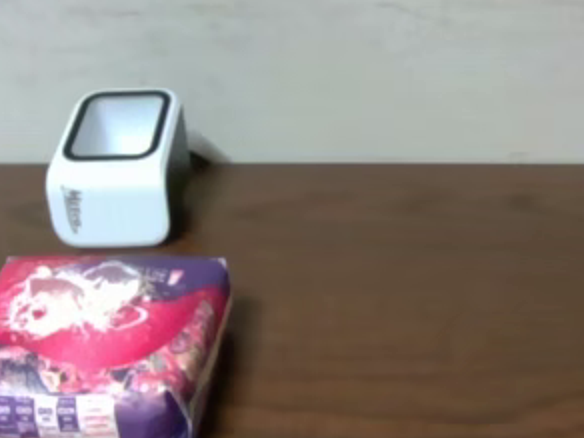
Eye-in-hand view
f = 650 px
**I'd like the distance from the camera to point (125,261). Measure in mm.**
356 mm

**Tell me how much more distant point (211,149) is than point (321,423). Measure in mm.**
307 mm

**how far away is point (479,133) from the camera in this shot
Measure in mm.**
574 mm

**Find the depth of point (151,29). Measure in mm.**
584 mm

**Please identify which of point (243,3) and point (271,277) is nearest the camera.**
point (271,277)

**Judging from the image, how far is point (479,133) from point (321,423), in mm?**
346 mm

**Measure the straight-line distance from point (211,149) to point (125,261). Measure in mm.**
285 mm

